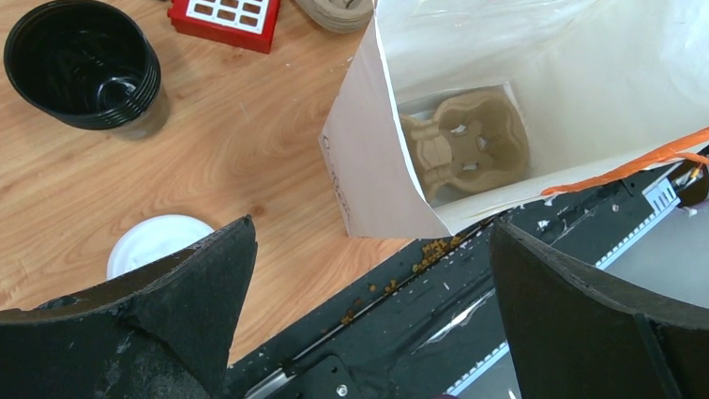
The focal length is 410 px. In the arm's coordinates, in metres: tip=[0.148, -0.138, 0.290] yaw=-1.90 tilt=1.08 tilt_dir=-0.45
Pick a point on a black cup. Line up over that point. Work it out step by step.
Black cup: pixel (82, 68)
Going straight down, the gripper lands at: (312, 239)
Offset right in the picture: about -0.202 m
Offset up in the picture: about 0.137 m
Picture right, in the arm's axes = (cos(yaw), sin(yaw)) = (cos(-1.90), sin(-1.90)) = (-0.323, -0.946)
Picture up, in the arm's axes = (-sin(yaw), cos(yaw)) = (0.946, -0.323)
Move = offset right * picture right + offset up * picture up = -0.202 * (-0.323, -0.946) + 0.137 * (0.946, -0.323) = (0.195, 0.147) m
Goal = tip + move = (0.148, -0.138) + (0.195, 0.147) = (0.343, 0.009) m
Length of the move = sqrt(0.195^2 + 0.147^2) = 0.244 m
Lined up before moving (within 0.02 m)? 0.244 >= 0.02, so no
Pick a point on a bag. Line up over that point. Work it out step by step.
Bag: pixel (610, 47)
Going straight down, the gripper lands at: (312, 239)
Offset right in the picture: about 0.203 m
Offset up in the picture: about 0.143 m
Picture right, in the arm's axes = (cos(yaw), sin(yaw)) = (cos(-1.90), sin(-1.90)) = (-0.323, -0.946)
Picture up, in the arm's axes = (-sin(yaw), cos(yaw)) = (0.946, -0.323)
Move = offset right * picture right + offset up * picture up = 0.203 * (-0.323, -0.946) + 0.143 * (0.946, -0.323) = (0.070, -0.238) m
Goal = tip + move = (0.148, -0.138) + (0.070, -0.238) = (0.218, -0.376) m
Length of the move = sqrt(0.070^2 + (-0.238)^2) = 0.248 m
Lined up before moving (within 0.02 m)? 0.248 >= 0.02, so no
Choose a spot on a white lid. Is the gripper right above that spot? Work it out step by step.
White lid: pixel (162, 235)
Going straight down, the gripper lands at: (312, 239)
Offset right in the picture: about -0.137 m
Offset up in the picture: about 0.001 m
Picture right, in the arm's axes = (cos(yaw), sin(yaw)) = (cos(-1.90), sin(-1.90)) = (-0.323, -0.946)
Picture up, in the arm's axes = (-sin(yaw), cos(yaw)) = (0.946, -0.323)
Move = offset right * picture right + offset up * picture up = -0.137 * (-0.323, -0.946) + 0.001 * (0.946, -0.323) = (0.045, 0.129) m
Goal = tip + move = (0.148, -0.138) + (0.045, 0.129) = (0.193, -0.009) m
Length of the move = sqrt(0.045^2 + 0.129^2) = 0.137 m
Lined up (within 0.02 m)? 0.137 >= 0.02, so no
